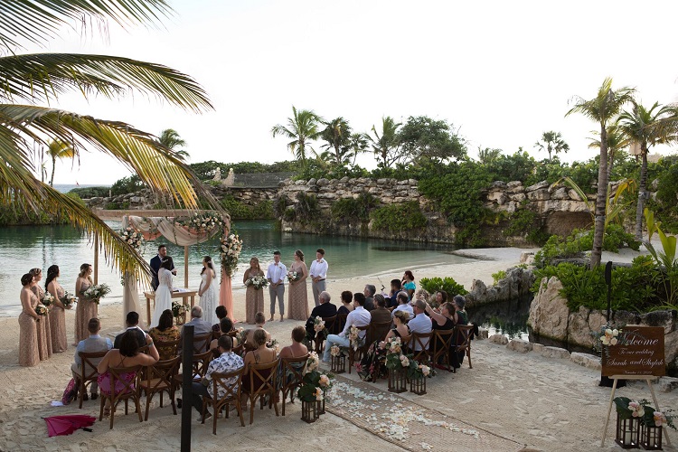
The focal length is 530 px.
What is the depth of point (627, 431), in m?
5.707
